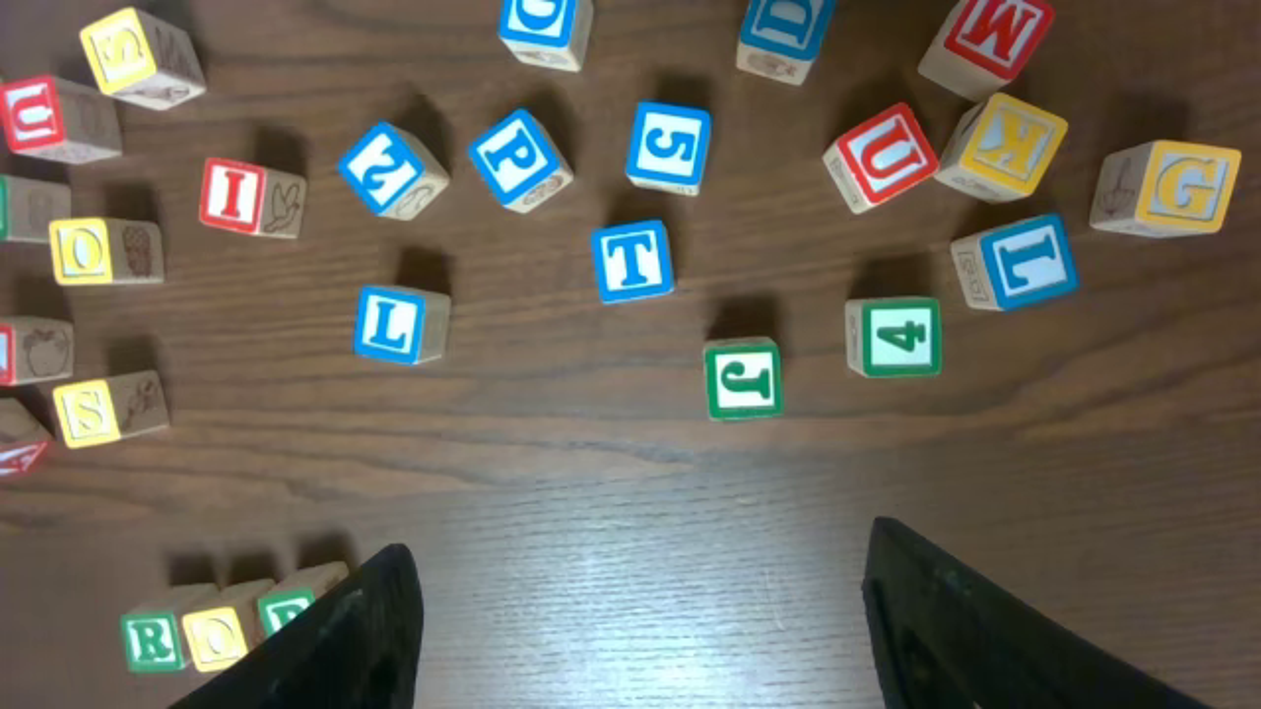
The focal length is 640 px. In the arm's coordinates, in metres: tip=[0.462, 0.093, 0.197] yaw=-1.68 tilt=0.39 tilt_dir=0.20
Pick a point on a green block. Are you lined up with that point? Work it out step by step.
Green block: at (741, 361)
Going straight down, the gripper lands at: (681, 404)
Offset right in the picture ≈ 0.026 m
Offset up in the picture ≈ 0.022 m
Picture right, in the arm's axes = (cos(yaw), sin(yaw)) = (cos(-1.68), sin(-1.68)) = (-0.109, -0.994)
Picture up, in the arm's axes = (-sin(yaw), cos(yaw)) = (0.994, -0.109)
Move = offset right × picture right + offset up × picture up = 0.026 × (-0.109, -0.994) + 0.022 × (0.994, -0.109) = (0.019, -0.028) m
Target = tip + move = (0.462, 0.093) + (0.019, -0.028) = (0.481, 0.065) m
Length of the move = √(0.019² + (-0.028)²) = 0.034 m
Lined up (within 0.02 m)? 0.034 ≥ 0.02, so no
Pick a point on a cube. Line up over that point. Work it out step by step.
Cube: at (1167, 180)
Going straight down, the gripper lands at: (681, 404)
Offset right in the picture ≈ 0.180 m
Offset up in the picture ≈ 0.091 m
Picture right, in the arm's axes = (cos(yaw), sin(yaw)) = (cos(-1.68), sin(-1.68)) = (-0.109, -0.994)
Picture up, in the arm's axes = (-sin(yaw), cos(yaw)) = (0.994, -0.109)
Move = offset right × picture right + offset up × picture up = 0.180 × (-0.109, -0.994) + 0.091 × (0.994, -0.109) = (0.071, -0.189) m
Target = tip + move = (0.462, 0.093) + (0.071, -0.189) = (0.533, -0.096) m
Length of the move = √(0.071² + (-0.189)²) = 0.202 m
Already lined up (within 0.02 m)? 0.202 ≥ 0.02, so no
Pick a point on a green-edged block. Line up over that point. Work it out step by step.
Green-edged block: at (891, 323)
Going straight down, the gripper lands at: (681, 404)
Offset right in the picture ≈ 0.084 m
Offset up in the picture ≈ 0.037 m
Picture right, in the arm's axes = (cos(yaw), sin(yaw)) = (cos(-1.68), sin(-1.68)) = (-0.109, -0.994)
Picture up, in the arm's axes = (-sin(yaw), cos(yaw)) = (0.994, -0.109)
Move = offset right × picture right + offset up × picture up = 0.084 × (-0.109, -0.994) + 0.037 × (0.994, -0.109) = (0.028, -0.088) m
Target = tip + move = (0.462, 0.093) + (0.028, -0.088) = (0.490, 0.005) m
Length of the move = √(0.028² + (-0.088)²) = 0.092 m
Already lined up (within 0.02 m)? 0.092 ≥ 0.02, so no
